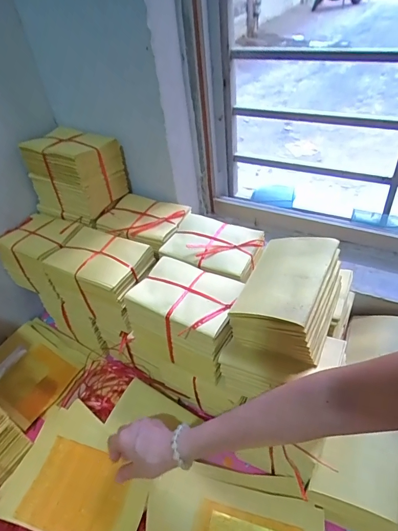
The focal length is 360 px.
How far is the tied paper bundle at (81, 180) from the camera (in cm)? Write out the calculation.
Endpoints: (28, 175), (127, 175)
Real size ≈ 21.1 cm
Size in pixels = 127 - 28 = 99 px
Distance = focal length × real size / size in pixels = 360 × 21.1 / 99 = 76.7 cm
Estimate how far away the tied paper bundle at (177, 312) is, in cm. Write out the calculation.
Endpoints: (124, 296), (230, 334)
Real size ≈ 19.2 cm
Size in pixels = √((230 - 124)² + (334 - 296)²) = 113 px
Distance = focal length × real size / size in pixels = 360 × 19.2 / 113 = 61.2 cm
